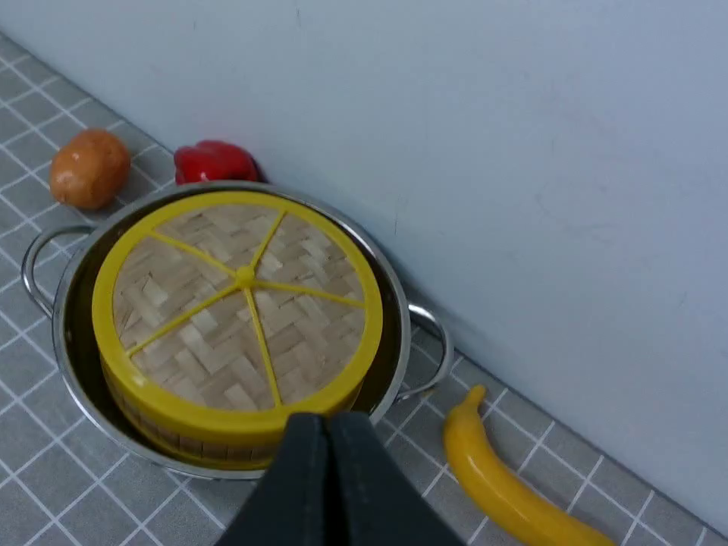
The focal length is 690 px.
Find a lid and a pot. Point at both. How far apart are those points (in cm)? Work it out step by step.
Lid: pixel (240, 308), depth: about 51.4 cm
Pot: pixel (64, 308), depth: about 53.9 cm
Difference across the image: about 13.9 cm
Depth difference = 53.9 - 51.4 = 2.5 cm
Straight-line distance = sqrt(difference across the image^2 + depth difference^2) = sqrt(13.9^2 + 2.5^2) = 14.1 cm
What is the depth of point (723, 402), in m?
0.500
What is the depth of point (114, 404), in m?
0.523
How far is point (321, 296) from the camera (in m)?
0.534
